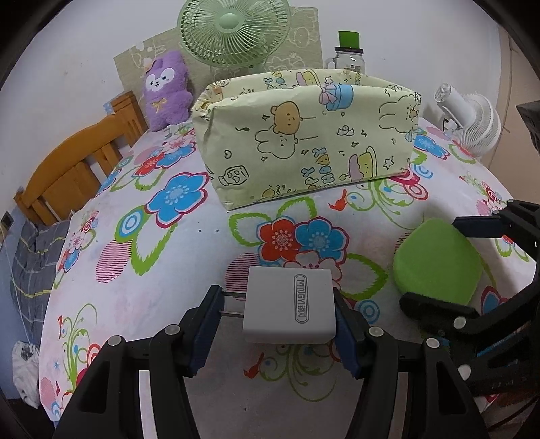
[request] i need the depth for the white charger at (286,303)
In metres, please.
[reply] 0.097 metres
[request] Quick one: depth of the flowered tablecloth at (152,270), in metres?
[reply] 0.156 metres
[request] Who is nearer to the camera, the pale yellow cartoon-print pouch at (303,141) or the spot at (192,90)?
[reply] the pale yellow cartoon-print pouch at (303,141)
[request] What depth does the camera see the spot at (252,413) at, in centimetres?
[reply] 8.5 centimetres
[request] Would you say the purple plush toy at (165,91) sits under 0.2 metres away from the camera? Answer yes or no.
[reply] no
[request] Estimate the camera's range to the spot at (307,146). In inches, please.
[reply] 5.7 inches
